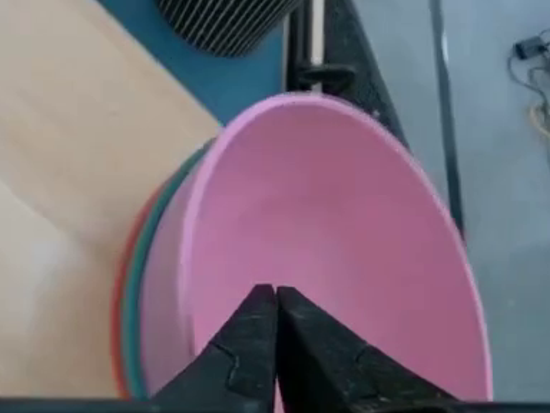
Question: the depth at the point at column 351, row 336?
1) 4cm
2) 17cm
3) 8cm
Answer: 3

Question: the depth at the point at column 301, row 42?
1) 53cm
2) 34cm
3) 82cm
Answer: 1

Question: the depth at the point at column 62, row 48?
1) 16cm
2) 24cm
Answer: 2

